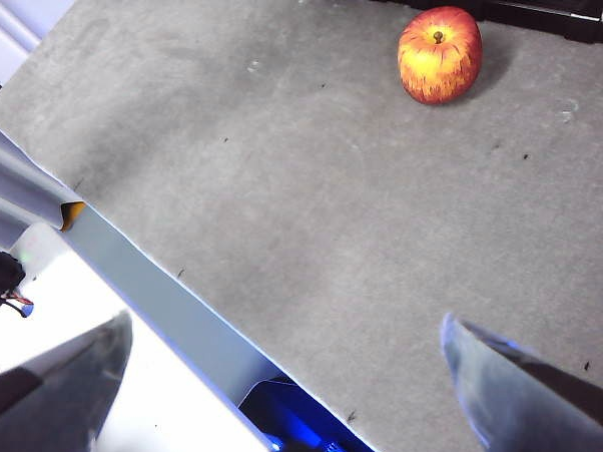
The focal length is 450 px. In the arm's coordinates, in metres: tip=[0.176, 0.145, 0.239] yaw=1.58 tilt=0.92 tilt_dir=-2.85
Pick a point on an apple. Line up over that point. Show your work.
Apple: pixel (439, 44)
Going straight down, the gripper lands at: (396, 420)
Gap right in the image ≈ 0.072 m
Gap up in the image ≈ 0.269 m
Image right, in the arm's axes = (cos(yaw), sin(yaw)) = (cos(1.58), sin(1.58)) = (-0.009, 1.000)
Image up, in the arm's axes = (-sin(yaw), cos(yaw)) = (-1.000, -0.009)
Move = gap right × image right + gap up × image up = 0.072 × (-0.009, 1.000) + 0.269 × (-1.000, -0.009) = (-0.270, 0.070) m
New position = tip + move = (0.176, 0.145) + (-0.270, 0.070) = (-0.094, 0.215) m
Distance to move = √((-0.270)² + 0.070²) = 0.279 m
Lined up before the move (within 0.02 m)? 0.279 ≥ 0.02, so no
